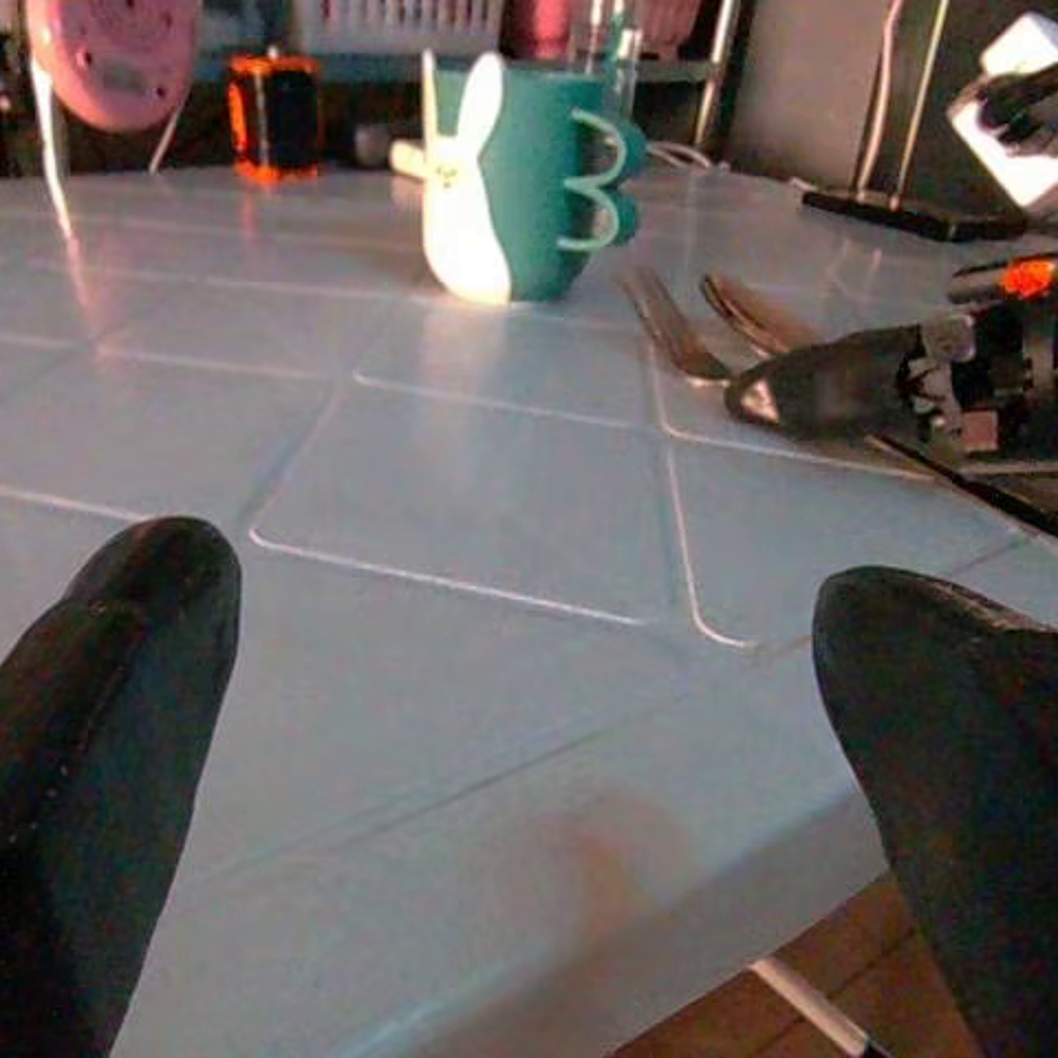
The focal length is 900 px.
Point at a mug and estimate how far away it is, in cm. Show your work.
Pixel: (519, 203)
Edges: (532, 69), (532, 298)
Span in the image = 298 - 69 = 229 px
True span ≈ 9.2 cm
Depth = focal length * true span / span in the image = 900 * 9.2 / 229 = 36.2 cm
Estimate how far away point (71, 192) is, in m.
0.60
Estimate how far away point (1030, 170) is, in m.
0.23
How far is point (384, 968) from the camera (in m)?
0.13
